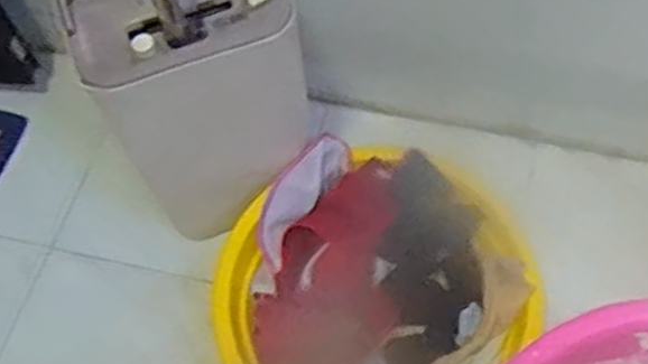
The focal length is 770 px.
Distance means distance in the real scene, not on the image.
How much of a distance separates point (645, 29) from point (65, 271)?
2.601ft

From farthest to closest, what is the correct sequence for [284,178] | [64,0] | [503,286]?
[284,178] → [503,286] → [64,0]

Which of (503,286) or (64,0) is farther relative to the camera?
(503,286)

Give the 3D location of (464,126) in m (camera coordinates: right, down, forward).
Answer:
(0.199, -0.079, 1.069)

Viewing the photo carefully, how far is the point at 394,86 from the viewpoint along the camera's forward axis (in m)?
1.023

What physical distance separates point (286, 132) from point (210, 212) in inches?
5.85

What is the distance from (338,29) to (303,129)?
6.78 inches

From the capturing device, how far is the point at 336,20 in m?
0.926

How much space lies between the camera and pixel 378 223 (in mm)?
898

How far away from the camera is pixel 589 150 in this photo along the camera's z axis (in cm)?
105.0

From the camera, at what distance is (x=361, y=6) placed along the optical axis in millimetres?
912

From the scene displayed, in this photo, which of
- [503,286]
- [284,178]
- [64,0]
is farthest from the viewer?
[284,178]

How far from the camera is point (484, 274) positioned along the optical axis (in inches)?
32.91

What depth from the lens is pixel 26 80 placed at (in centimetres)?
115.0

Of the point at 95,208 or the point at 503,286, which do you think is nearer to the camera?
the point at 503,286

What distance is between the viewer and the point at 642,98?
0.987 metres

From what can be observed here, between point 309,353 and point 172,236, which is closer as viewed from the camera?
point 309,353

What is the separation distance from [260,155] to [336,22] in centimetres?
22.5

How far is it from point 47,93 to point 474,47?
0.636 m

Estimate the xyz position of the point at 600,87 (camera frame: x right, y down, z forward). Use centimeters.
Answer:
(36.7, -12.5, 99.3)

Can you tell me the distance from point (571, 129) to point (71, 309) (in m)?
0.696

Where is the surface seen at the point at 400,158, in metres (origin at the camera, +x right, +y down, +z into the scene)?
(0.093, -0.028, 0.915)

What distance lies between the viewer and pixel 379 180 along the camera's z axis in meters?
0.914
